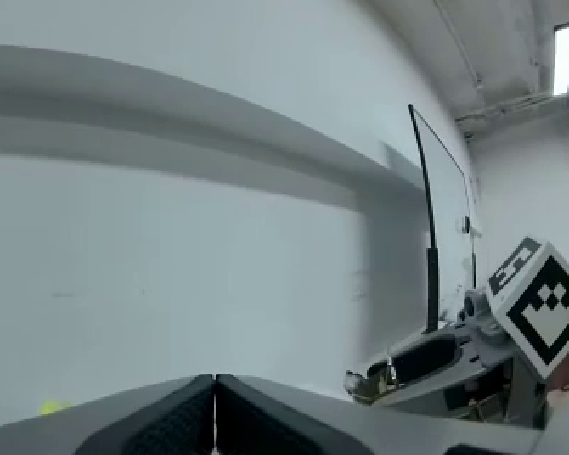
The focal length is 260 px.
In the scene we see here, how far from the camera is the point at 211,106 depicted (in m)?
0.566

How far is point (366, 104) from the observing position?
3.548 feet

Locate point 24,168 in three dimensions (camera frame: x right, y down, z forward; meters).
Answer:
(-0.500, -0.131, 0.335)

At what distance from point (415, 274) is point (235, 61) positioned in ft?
5.139

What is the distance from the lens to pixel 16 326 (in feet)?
0.941

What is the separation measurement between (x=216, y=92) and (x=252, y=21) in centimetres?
35.8

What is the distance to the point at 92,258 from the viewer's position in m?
0.418

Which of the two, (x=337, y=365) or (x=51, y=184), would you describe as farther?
(x=337, y=365)

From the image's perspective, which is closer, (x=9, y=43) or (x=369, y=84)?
(x=9, y=43)

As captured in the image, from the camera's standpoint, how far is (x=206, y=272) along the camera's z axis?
605 mm

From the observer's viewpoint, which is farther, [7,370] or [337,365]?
[337,365]

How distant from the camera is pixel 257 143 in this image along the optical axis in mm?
788

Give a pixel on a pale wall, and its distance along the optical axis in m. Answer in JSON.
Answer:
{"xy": [92, 250], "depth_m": 0.420}

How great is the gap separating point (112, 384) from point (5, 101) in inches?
26.52

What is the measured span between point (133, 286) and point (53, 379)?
264 millimetres

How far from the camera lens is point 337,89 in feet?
3.012

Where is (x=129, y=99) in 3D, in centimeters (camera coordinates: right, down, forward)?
(-33.1, -30.2, 47.7)

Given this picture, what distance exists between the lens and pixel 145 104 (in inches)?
19.97
